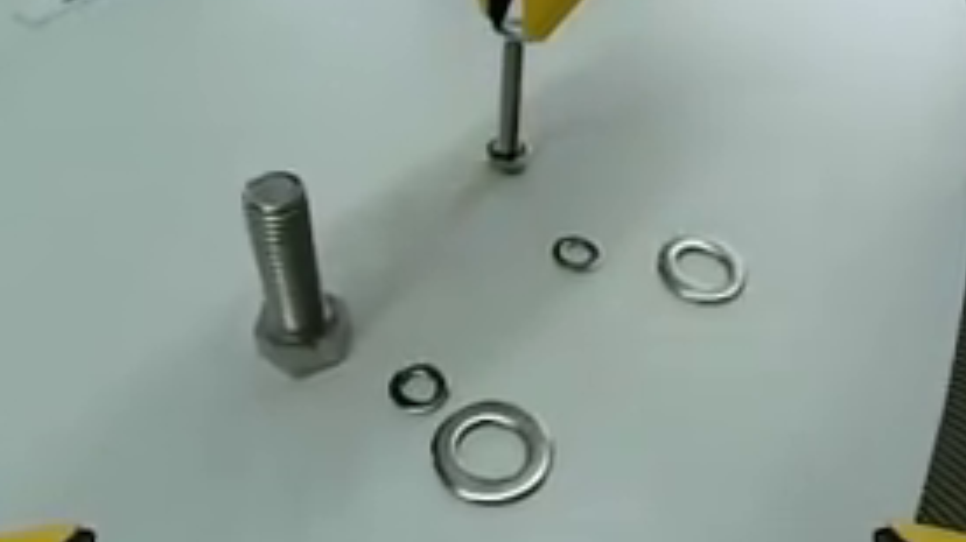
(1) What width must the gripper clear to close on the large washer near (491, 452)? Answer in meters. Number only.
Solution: 0.038
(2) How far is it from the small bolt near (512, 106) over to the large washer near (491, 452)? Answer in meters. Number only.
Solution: 0.152
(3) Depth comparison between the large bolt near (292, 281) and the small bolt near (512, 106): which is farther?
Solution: small bolt
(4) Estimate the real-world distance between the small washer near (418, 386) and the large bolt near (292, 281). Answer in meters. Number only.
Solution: 0.054
